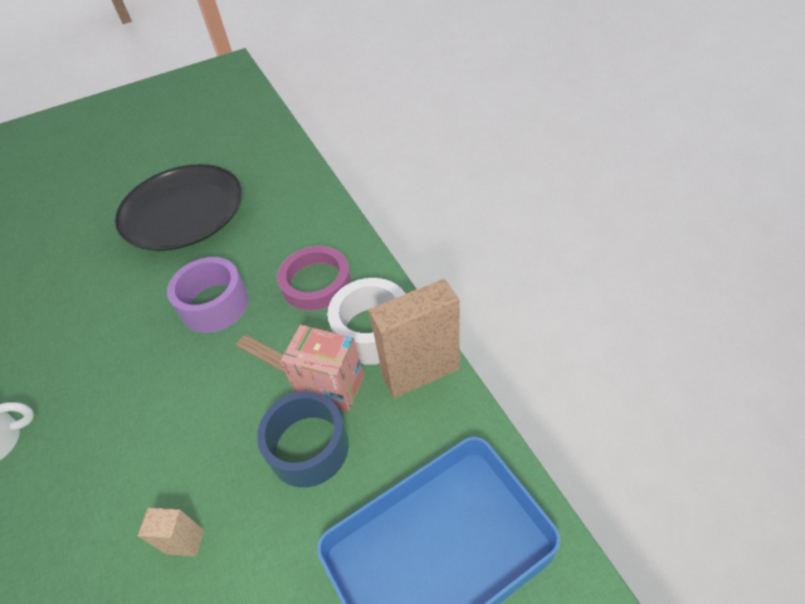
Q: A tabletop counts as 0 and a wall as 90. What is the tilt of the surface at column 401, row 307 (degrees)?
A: 0
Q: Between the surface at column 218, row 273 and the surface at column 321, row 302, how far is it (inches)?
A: 6.4
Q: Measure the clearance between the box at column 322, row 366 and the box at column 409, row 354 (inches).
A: 0.9
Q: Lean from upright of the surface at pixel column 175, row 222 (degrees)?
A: 90
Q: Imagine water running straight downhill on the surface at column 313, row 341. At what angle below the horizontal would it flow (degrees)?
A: 0
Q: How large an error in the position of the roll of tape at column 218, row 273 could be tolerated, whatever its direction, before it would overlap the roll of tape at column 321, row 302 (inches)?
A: 1.9
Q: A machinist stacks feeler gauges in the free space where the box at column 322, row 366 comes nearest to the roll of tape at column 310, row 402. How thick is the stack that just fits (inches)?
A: 0.3
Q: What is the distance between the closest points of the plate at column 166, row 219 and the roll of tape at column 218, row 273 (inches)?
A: 2.6
